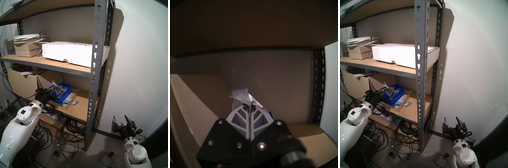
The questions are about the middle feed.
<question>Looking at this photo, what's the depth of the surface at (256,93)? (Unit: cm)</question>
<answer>38.9 centimetres.</answer>
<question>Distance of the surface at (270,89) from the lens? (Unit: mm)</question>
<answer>385 millimetres.</answer>
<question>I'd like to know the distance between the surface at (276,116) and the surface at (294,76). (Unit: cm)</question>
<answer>20.6 centimetres.</answer>
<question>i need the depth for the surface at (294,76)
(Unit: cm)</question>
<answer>37.4 centimetres.</answer>
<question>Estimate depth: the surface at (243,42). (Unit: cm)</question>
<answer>28.9 centimetres.</answer>
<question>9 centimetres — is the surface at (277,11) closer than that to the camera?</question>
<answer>No.</answer>
